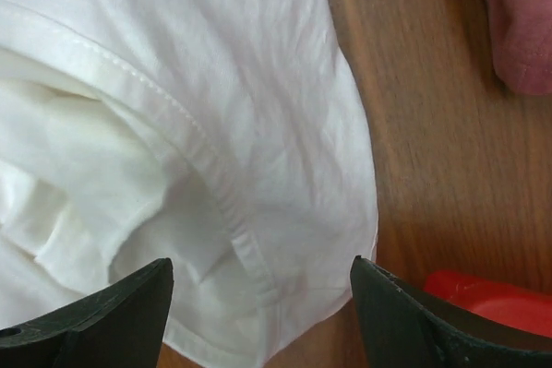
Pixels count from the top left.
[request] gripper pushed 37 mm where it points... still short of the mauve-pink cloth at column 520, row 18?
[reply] yes
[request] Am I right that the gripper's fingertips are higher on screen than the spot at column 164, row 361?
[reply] yes
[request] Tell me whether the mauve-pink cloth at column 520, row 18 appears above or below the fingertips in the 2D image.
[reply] above
